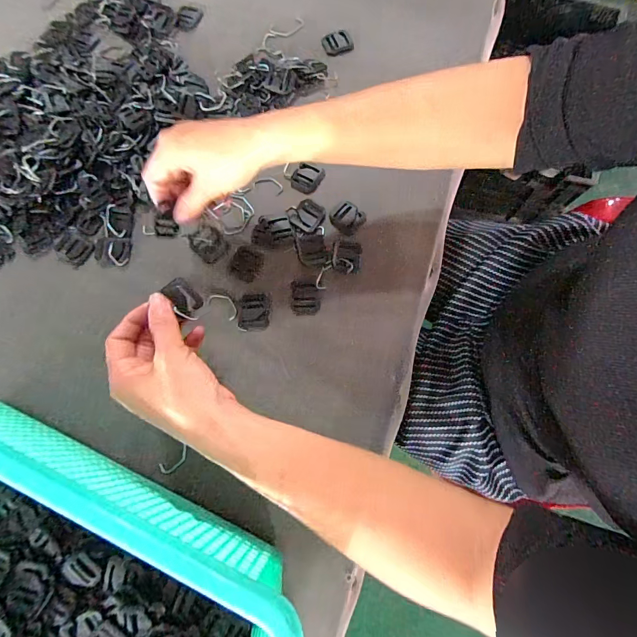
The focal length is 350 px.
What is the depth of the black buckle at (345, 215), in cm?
38.5
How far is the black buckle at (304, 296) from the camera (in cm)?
36.7
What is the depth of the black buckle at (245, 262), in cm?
37.3
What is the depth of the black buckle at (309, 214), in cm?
38.3
